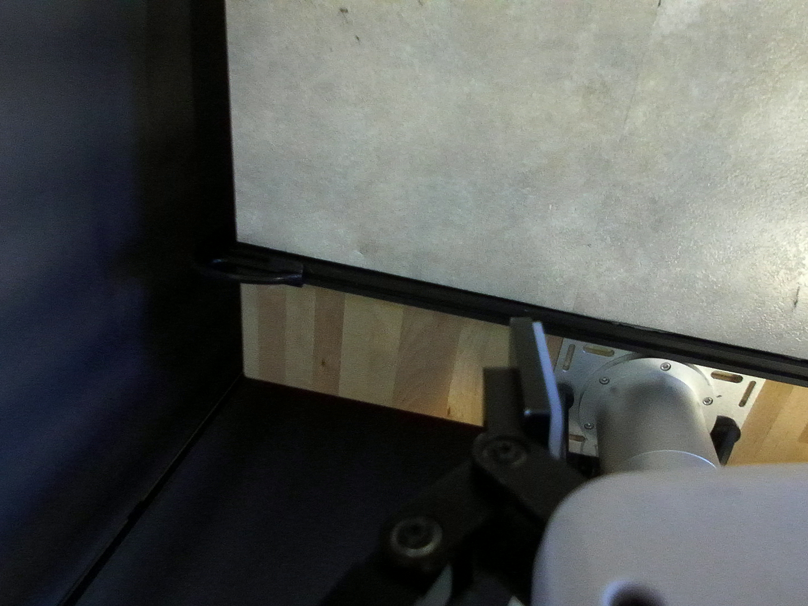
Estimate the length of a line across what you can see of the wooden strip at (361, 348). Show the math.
Physical size ~ 5.6 cm
Opposite edges: (341, 346), (398, 353)
Apparent size = sqrt((398 - 341)**2 + (353 - 346)**2) = 57 px
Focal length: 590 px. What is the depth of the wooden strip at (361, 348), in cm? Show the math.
Depth = focal length * physical size / apparent size = 590 * 5.6 / 57 = 58.0 cm
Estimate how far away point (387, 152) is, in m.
0.471
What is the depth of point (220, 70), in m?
0.469
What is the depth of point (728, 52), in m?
0.406
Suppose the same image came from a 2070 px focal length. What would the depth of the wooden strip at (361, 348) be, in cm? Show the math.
Depth = focal length * physical size / apparent size = 2070 * 5.6 / 57 = 203.4 cm
